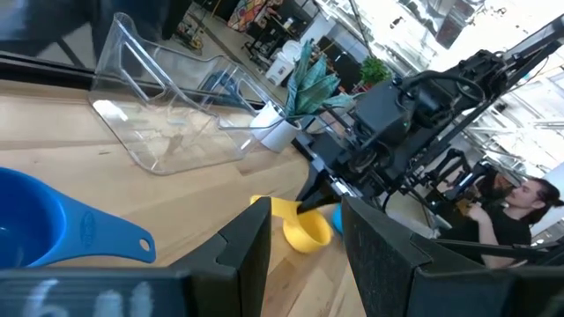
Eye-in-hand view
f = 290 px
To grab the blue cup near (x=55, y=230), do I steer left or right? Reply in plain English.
For alignment with the blue cup near (x=55, y=230), the direction of travel is left.
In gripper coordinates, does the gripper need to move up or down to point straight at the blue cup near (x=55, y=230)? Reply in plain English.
To aim directly at the blue cup near (x=55, y=230), the end effector must shift, in its own frame, down.
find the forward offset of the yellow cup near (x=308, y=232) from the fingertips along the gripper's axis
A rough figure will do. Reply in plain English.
Measured along the approach axis, the fingertips are short of the yellow cup near (x=308, y=232) by 275 mm.
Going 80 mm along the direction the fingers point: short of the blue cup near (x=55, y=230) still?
No
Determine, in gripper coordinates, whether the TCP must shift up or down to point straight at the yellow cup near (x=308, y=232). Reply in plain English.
For pointing at the yellow cup near (x=308, y=232), the required vertical shift in the end effector's frame is down.
